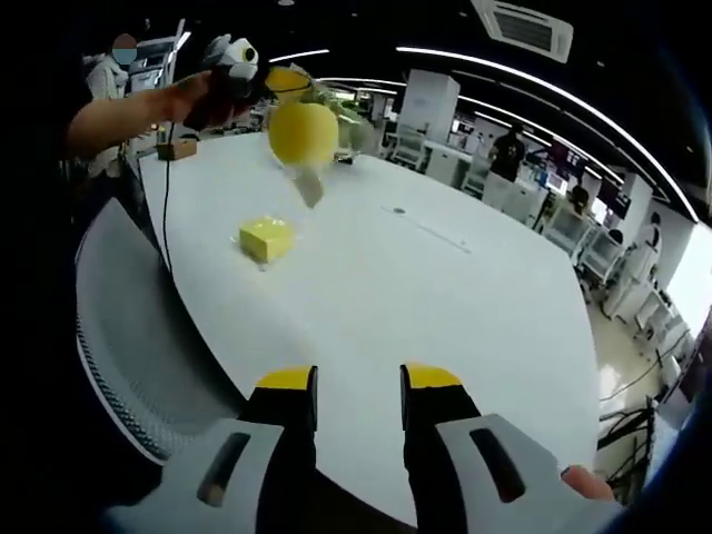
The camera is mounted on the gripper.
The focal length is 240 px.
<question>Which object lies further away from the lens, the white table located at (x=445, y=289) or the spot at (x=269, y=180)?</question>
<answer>the spot at (x=269, y=180)</answer>
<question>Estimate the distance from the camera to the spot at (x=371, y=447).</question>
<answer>19.1 cm</answer>
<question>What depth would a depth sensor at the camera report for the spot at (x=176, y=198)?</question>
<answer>54.4 cm</answer>
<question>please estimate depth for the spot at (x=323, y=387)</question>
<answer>24.2 cm</answer>
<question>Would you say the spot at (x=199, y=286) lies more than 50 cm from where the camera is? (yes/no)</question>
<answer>no</answer>
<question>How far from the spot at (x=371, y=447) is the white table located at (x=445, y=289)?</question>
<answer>31.3 cm</answer>
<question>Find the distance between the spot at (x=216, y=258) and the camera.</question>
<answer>37.9 cm</answer>
